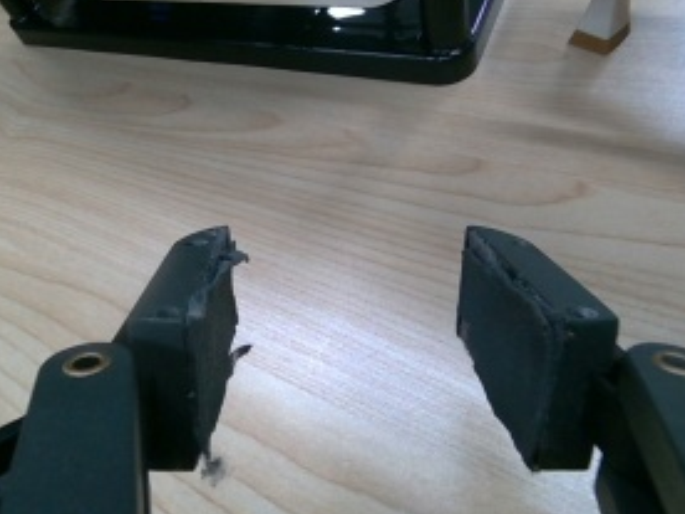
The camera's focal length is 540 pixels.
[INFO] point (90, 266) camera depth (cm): 20.4
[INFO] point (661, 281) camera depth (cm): 15.6
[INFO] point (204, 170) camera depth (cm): 21.7
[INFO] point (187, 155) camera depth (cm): 22.3
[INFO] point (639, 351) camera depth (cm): 7.1
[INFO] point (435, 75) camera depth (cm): 20.8
